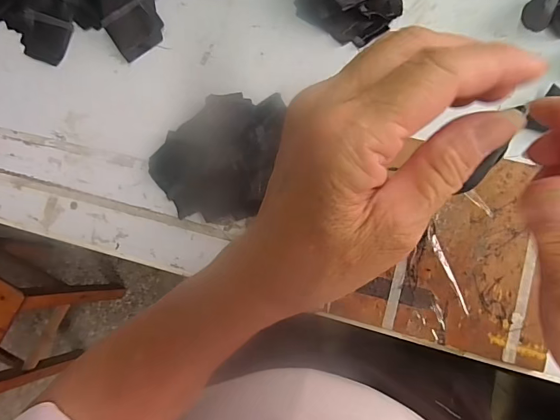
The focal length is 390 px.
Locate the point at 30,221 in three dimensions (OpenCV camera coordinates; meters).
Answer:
(-0.255, 0.012, 0.403)

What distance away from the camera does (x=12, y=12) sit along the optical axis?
435 mm

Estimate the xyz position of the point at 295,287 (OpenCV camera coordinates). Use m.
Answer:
(0.005, 0.028, 0.142)

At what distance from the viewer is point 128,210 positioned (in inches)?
15.68

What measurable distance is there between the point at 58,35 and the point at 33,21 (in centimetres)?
3.2

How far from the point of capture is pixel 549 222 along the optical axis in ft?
0.423

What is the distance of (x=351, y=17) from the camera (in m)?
0.392

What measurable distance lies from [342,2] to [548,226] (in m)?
0.325

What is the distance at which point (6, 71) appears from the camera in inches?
17.04

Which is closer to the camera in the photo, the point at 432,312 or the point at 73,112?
the point at 432,312

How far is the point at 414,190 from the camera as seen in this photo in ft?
0.431

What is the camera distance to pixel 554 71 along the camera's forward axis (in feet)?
1.292

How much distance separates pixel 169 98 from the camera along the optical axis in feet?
1.334

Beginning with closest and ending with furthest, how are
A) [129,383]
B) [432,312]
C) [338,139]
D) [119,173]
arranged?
[338,139] < [129,383] < [432,312] < [119,173]

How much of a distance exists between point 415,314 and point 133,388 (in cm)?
24.3

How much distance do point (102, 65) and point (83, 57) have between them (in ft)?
0.081

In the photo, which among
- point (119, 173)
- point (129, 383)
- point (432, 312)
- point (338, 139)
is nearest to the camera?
point (338, 139)

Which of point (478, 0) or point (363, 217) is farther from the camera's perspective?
point (478, 0)

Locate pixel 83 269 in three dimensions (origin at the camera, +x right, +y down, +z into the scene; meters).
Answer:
(-0.610, 0.186, 1.218)

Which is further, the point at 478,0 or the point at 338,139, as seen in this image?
the point at 478,0

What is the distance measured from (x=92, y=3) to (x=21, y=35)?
91mm

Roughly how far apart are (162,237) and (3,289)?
0.526 metres

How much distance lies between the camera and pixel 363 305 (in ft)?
1.155
